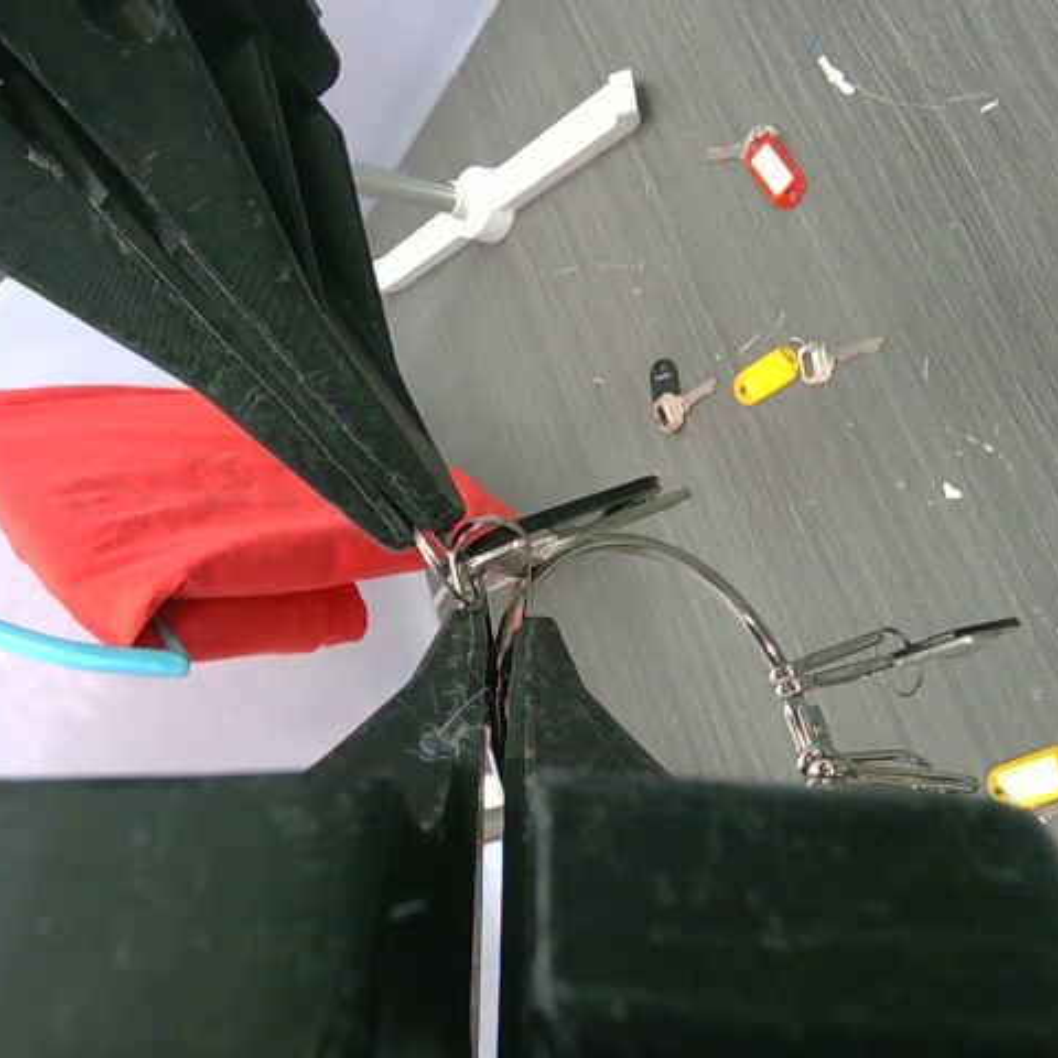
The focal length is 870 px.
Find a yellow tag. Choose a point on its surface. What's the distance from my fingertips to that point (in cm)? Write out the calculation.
Where the fingertips would meet: at (492, 631), depth ≈ 14.9 cm
Yellow tag: at (1034, 774), depth ≈ 41.4 cm
Forward = object depth − fingertip depth = 41.4 − 14.9 = 26.5 cm
Right of the fingertips ≈ 25.8 cm
Down from the fingertips ≈ 10.0 cm
Total distance = √(forward² + right² + down²) = √(26.5² + 25.8² + 10.0²) = 38.3 cm
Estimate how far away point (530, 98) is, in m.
0.67
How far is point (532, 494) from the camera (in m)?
0.71
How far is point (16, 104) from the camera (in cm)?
9.3
